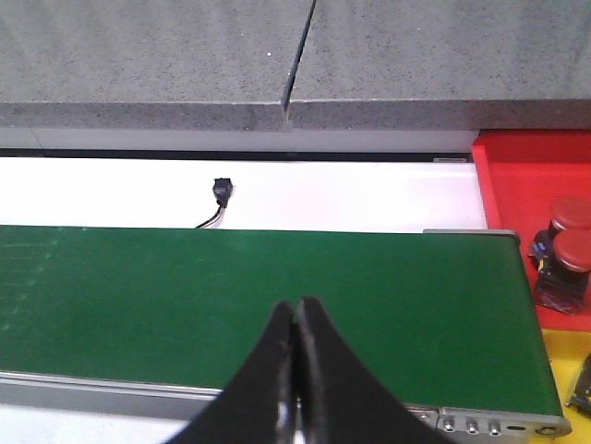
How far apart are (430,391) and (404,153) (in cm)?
32.4

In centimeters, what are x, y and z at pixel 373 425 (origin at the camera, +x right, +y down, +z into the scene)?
(1.1, 2.9, 6.3)

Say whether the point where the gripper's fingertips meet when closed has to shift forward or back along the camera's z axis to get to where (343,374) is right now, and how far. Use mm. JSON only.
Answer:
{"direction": "back", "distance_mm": 38}

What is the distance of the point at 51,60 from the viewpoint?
0.64 metres

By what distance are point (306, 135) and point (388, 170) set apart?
109mm

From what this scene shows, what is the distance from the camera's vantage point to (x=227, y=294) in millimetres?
376

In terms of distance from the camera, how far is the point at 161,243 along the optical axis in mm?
422

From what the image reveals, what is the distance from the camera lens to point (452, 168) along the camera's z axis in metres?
0.55

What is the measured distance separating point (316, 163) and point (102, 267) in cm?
28.5

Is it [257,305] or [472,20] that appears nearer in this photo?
[257,305]

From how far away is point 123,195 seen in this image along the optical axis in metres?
0.58

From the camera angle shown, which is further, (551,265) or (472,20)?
(472,20)

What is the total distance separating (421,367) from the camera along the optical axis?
31.8 cm

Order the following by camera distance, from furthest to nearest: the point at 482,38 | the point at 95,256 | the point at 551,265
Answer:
the point at 482,38 → the point at 95,256 → the point at 551,265

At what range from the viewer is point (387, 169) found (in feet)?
1.83

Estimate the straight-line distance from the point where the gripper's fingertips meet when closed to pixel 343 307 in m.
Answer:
0.25

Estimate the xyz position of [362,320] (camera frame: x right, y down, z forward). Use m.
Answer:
(0.053, 0.083, 0.348)

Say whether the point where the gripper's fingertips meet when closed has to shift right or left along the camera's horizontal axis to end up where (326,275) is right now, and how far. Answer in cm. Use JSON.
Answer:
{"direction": "right", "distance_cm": 2.5}

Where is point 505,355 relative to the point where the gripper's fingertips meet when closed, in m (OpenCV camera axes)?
(0.145, 0.068, 0.202)

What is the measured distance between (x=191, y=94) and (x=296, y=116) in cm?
12.9

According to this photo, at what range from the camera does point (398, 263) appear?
0.38 m

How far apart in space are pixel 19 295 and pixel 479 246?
1.303 ft

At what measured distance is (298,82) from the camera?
0.54 m

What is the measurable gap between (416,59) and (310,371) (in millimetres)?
525

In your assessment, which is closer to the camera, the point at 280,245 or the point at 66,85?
the point at 280,245

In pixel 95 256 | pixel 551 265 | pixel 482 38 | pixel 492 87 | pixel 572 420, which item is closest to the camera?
pixel 572 420

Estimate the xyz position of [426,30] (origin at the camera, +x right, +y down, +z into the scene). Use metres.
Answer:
(0.172, -0.233, 0.590)
